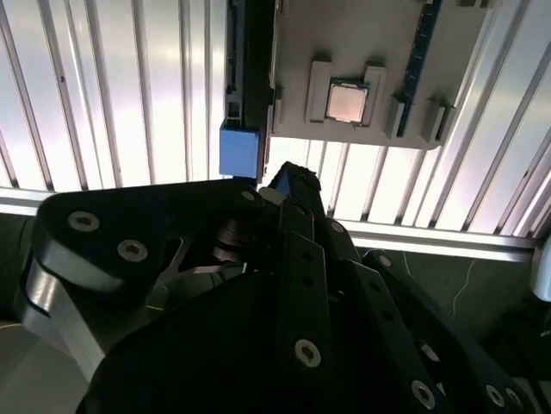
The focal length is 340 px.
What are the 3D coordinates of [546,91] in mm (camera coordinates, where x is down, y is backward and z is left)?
(-106, -315, -254)

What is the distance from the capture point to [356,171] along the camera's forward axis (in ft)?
1.192

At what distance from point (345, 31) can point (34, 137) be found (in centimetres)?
33.0

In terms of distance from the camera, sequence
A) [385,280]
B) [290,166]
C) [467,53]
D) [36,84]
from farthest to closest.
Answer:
[36,84] → [467,53] → [290,166] → [385,280]

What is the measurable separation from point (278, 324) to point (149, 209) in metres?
0.044

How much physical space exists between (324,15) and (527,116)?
0.221 m

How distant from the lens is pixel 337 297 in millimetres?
96

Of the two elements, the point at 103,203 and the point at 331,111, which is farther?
the point at 331,111

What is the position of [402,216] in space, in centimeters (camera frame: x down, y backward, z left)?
(1.3, -39.4, -14.9)

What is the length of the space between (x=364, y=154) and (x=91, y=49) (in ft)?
0.912

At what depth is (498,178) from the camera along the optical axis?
1.190ft

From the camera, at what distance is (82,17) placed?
293mm

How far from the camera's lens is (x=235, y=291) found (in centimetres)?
8.0

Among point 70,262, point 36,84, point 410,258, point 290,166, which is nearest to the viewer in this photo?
point 70,262

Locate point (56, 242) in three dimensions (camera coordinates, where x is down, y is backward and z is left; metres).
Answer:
(0.007, -0.066, 0.043)

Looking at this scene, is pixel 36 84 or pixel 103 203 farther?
pixel 36 84

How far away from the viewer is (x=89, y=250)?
0.068 metres

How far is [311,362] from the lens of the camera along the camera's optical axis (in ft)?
0.208

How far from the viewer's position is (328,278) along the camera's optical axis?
109 mm

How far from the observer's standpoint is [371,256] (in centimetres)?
11.9

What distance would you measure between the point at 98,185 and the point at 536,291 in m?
0.523

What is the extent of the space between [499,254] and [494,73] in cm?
22.1

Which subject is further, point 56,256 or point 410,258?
point 410,258
